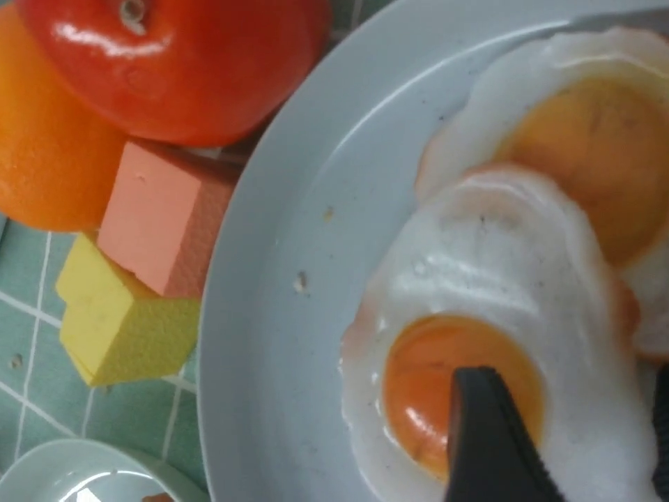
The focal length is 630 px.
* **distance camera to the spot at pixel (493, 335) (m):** 0.131
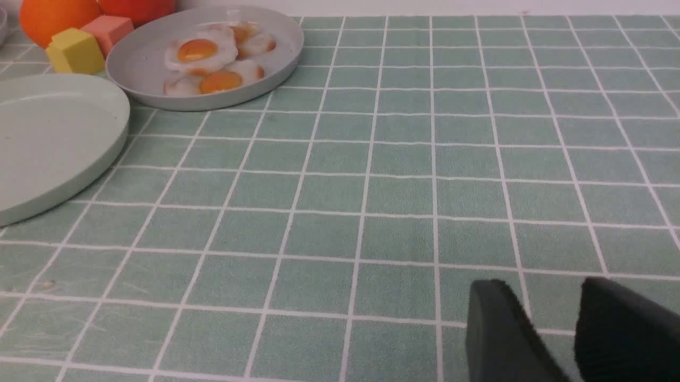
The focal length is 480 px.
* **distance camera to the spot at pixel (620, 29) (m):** 0.503
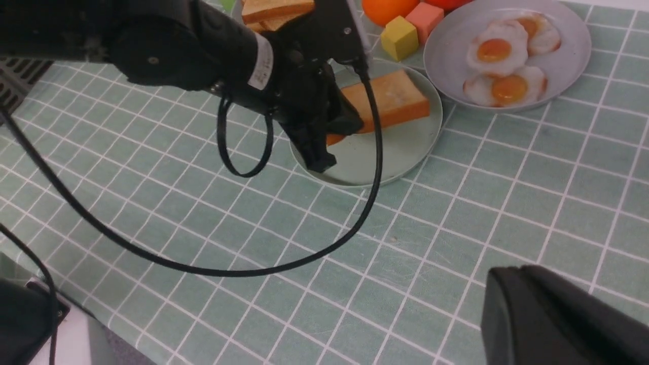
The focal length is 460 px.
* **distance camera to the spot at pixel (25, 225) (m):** 0.650
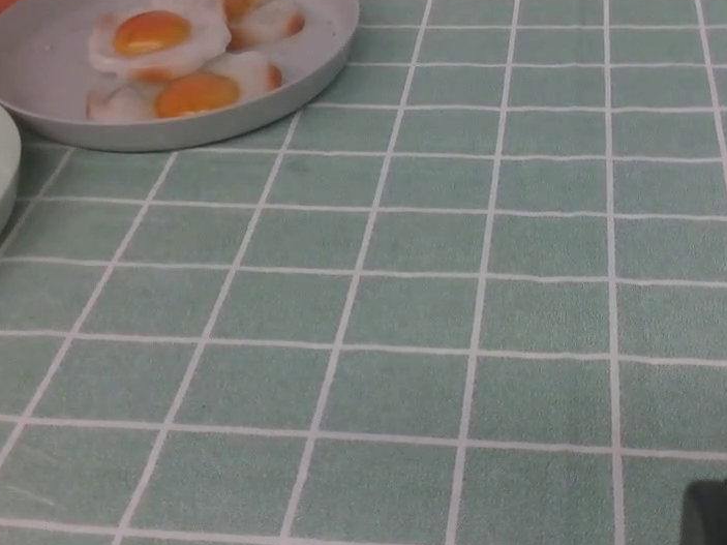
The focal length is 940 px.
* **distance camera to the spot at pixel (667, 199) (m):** 0.377
